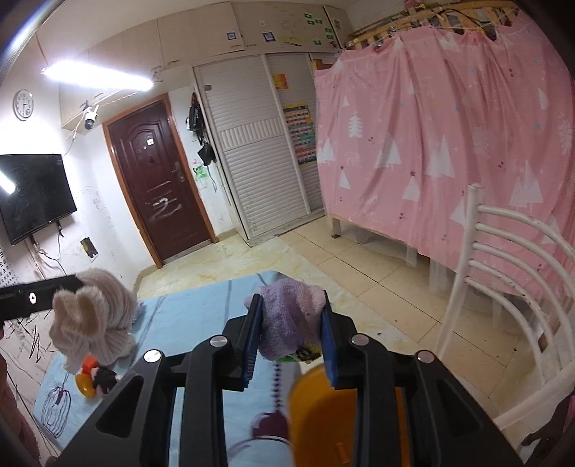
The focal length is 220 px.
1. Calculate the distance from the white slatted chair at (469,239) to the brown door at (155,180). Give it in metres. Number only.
2.852
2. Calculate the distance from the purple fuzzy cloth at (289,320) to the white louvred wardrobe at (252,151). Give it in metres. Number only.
2.178
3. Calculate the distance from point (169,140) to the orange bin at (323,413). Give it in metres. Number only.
2.832
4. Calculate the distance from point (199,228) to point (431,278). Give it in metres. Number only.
2.549
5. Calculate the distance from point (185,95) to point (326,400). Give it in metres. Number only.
2.933
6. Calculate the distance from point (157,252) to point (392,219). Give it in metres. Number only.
2.656
